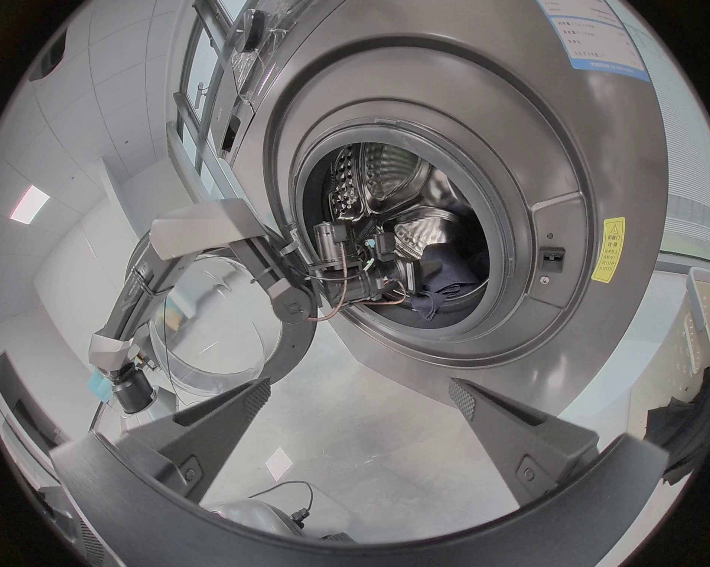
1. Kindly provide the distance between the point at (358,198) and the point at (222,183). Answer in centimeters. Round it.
Going straight from the point at (358,198) to the point at (222,183) covers 234 cm.
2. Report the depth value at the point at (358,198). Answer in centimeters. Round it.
From where the picture was taken, the point at (358,198) is about 55 cm away.
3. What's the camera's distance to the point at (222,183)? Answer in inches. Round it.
The camera sees the point at (222,183) at a depth of 75 in.
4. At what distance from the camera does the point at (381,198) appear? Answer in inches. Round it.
The point at (381,198) is at a depth of 21 in.
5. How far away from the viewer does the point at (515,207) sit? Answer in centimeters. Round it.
Seen from the camera, the point at (515,207) lies at a depth of 11 cm.
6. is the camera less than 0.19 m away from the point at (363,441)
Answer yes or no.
No.
